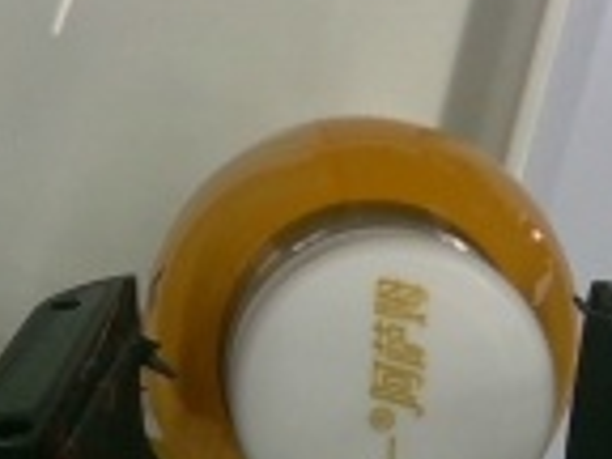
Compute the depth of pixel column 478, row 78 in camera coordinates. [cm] Somewhere near 25 cm.
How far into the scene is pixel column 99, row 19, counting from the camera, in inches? Roughly 10 in from the viewpoint.
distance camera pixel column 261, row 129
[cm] About 25 cm.
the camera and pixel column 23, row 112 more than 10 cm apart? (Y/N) Y
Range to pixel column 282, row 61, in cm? Maybe 25 cm.
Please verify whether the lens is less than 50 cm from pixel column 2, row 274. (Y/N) Y
